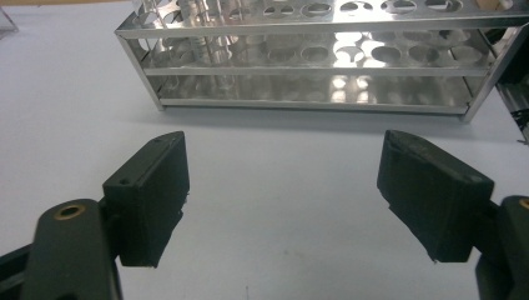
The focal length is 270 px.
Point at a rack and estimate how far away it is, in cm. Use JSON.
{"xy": [338, 55], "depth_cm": 17.6}
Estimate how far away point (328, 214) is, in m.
0.16
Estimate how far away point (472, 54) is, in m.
0.15
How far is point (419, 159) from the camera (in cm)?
7.9
